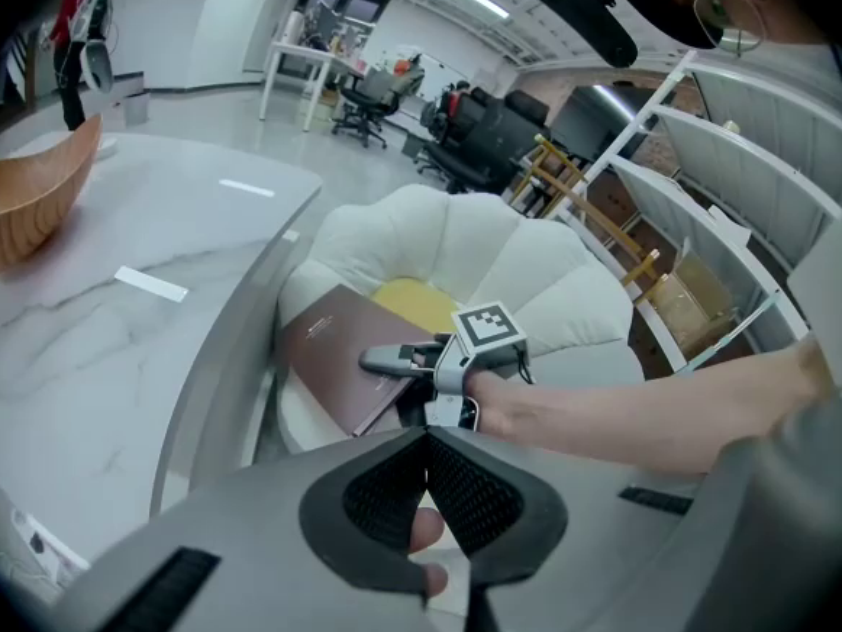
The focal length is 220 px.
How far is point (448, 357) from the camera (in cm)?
20.4
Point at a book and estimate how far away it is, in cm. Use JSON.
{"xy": [322, 344], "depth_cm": 28.1}
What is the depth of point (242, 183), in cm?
20.3
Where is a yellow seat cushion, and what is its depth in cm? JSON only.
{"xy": [413, 300], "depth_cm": 49.5}
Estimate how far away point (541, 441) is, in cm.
16.6
